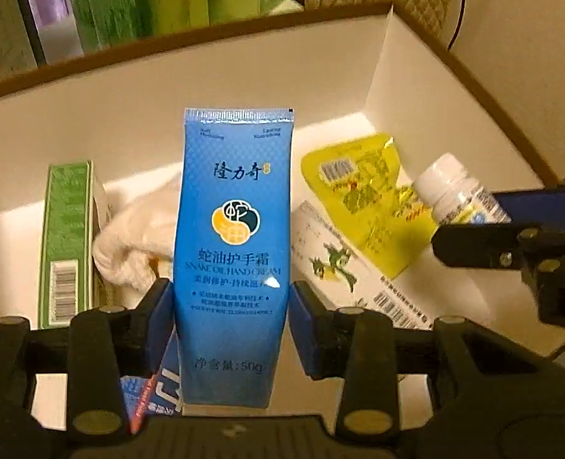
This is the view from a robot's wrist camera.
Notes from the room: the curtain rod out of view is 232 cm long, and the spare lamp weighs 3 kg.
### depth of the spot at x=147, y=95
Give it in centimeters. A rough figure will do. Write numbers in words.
Twenty-seven centimetres

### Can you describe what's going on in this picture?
A dark gripper is holding a blue tube upright above a white, open container with a brown rim. Inside the container are a green box, a pale cloth-like item, a yellow packet and a white box with a green design, and a small bottle with a white cap is visible at the right. Some green items stand in the background.

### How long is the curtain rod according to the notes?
The curtain rod is 232 cm long.

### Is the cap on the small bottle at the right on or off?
On

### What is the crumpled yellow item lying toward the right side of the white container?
It looks like a yellow plastic packet with a barcode label on it.

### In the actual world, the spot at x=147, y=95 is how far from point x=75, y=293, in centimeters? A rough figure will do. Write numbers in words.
Thirteen centimetres

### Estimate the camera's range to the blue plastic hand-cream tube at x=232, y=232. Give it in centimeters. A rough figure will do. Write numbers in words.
Fourteen centimetres

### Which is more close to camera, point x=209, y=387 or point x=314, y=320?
Point x=314, y=320

